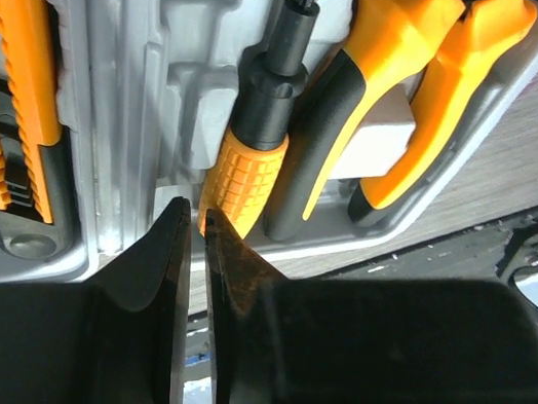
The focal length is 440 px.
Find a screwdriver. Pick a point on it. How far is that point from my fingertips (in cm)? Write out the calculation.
Where the fingertips would meet: at (194, 213), depth ≈ 14.9 cm
Screwdriver: at (238, 182), depth ≈ 13.6 cm
Ahead = object depth - fingertip depth = 13.6 - 14.9 = -1.3 cm
Right of the fingertips ≈ 1.4 cm
Down from the fingertips ≈ -1.1 cm
Distance = sqrt(ahead^2 + right^2 + down^2) = sqrt((-1.3)^2 + 1.4^2 + (-1.1)^2) = 2.2 cm
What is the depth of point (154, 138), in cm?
11.7
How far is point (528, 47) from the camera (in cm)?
12.2
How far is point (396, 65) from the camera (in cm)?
11.1
